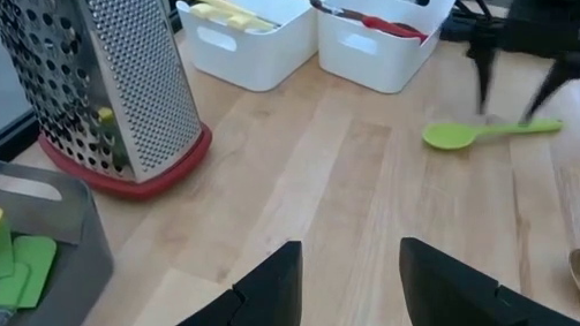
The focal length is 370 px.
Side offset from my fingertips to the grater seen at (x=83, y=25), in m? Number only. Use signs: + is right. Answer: -0.156
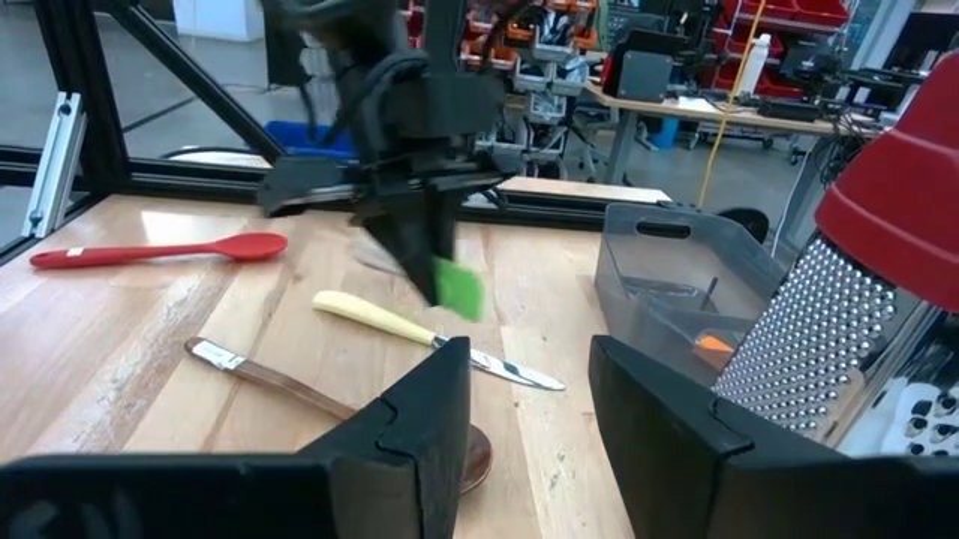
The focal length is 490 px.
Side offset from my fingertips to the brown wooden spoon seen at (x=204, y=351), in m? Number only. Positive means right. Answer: -0.208
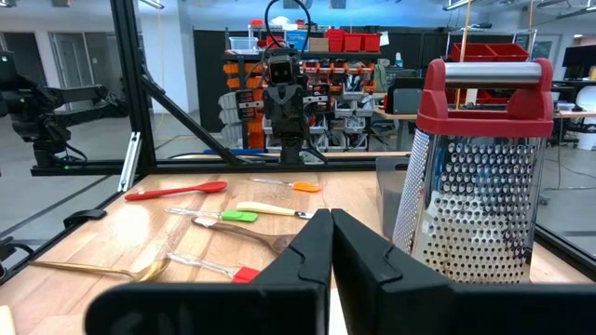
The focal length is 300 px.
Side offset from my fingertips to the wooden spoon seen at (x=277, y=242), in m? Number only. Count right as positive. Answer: -0.044
